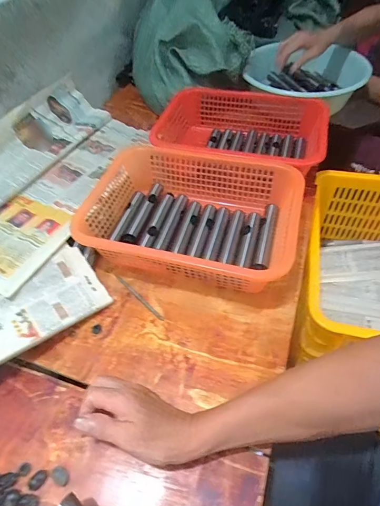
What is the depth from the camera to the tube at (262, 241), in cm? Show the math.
Opposite edges: (274, 204), (258, 270)
Real span across the line of sight ≈ 11.4 cm
Span in the image = √((274 − 258)² + (270 − 204)²) = 68 px
Focal length ≈ 330 px
Distance from the camera = focal length × real span / span in the image = 330 × 11.4 / 68 = 55.3 cm
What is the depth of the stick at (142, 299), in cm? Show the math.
Opposite edges: (117, 276), (163, 320)
Real span across the line of sight ≈ 10.0 cm
Span in the image = √((163 − 117)² + (320 − 276)²) = 64 px
Distance from the camera = focal length × real span / span in the image = 330 × 10.0 / 64 = 51.6 cm
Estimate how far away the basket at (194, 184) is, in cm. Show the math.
Opposite edges: (75, 212), (296, 248)
Real span across the line of sight ≈ 38.3 cm
Span in the image = √((296 − 75)² + (248 − 212)²) = 224 px
Distance from the camera = focal length × real span / span in the image = 330 × 38.3 / 224 = 56.4 cm
